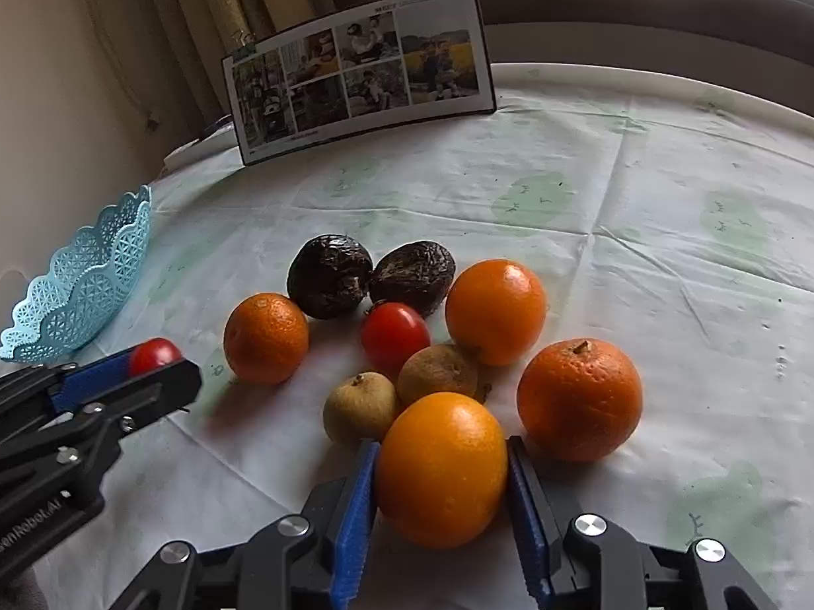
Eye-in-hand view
With respect to the camera, is the orange at <443, 456> moved farther or closer when it's brought to the dark avocado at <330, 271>?
=> Farther
Does the orange at <443, 456> measure over 8 cm across?
=> No
If someone dragged the orange at <443, 456> to the red tomato at <392, 331>, would that drag bring the object closer to the camera or farther from it?
=> Farther
in the photo, does the orange at <443, 456> have to go down or up to get to the dark avocado?
=> Up
With respect to the image's vertical axis, is the orange at <443, 456> displaced down or up from the red tomato at <392, 331>?
=> Down
